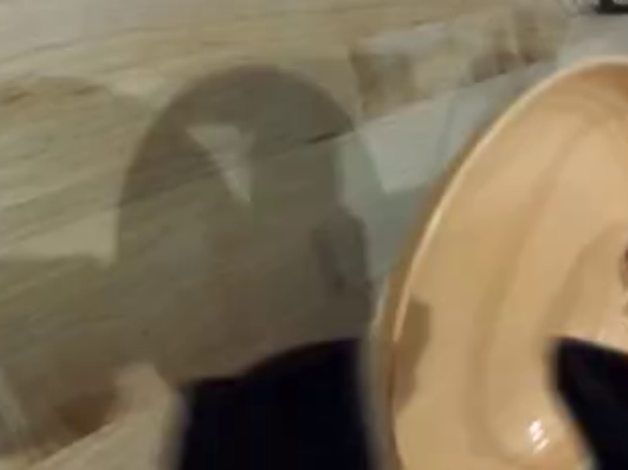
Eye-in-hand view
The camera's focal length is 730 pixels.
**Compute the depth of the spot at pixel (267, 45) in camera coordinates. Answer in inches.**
The spot at pixel (267, 45) sits about 15.4 inches away.

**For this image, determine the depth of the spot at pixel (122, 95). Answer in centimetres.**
33.2 centimetres, roughly.

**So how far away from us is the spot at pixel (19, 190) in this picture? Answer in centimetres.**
Depth: 30.0 centimetres.

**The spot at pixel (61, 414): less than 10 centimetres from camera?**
No

